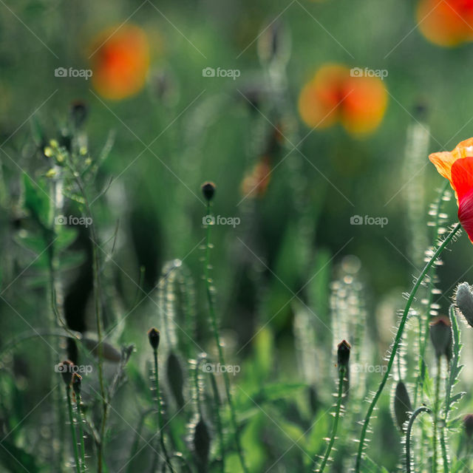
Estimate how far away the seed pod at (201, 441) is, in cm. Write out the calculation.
Opposite edges: (203, 418), (198, 472)
Physical size ~ 2.0 cm
Size in pixels = sqrt((203 - 198)**2 + (472 - 418)**2) = 54 px
Focal length ~ 3870 px
Distance = focal length * physical size / size in pixels = 3870 * 2.0 / 54 = 143.3 cm
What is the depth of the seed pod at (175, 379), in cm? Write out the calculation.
Opposite edges: (172, 351), (178, 408)
Physical size ~ 2.1 cm
Size in pixels = sqrt((178 - 172)**2 + (408 - 351)**2) = 57 px
Distance = focal length * physical size / size in pixels = 3870 * 2.1 / 57 = 142.6 cm
